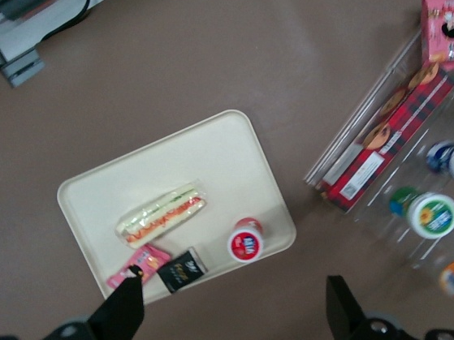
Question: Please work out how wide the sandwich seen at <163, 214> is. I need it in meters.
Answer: About 0.054 m.

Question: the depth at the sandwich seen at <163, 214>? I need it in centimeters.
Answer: About 51.3 cm.

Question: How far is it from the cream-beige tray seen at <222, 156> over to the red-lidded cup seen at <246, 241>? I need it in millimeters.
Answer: About 159 mm.

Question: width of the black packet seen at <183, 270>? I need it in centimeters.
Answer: About 7.0 cm.

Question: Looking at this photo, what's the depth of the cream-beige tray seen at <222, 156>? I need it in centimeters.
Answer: About 55.3 cm.

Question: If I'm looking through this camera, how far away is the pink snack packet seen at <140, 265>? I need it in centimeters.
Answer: About 54.4 cm.

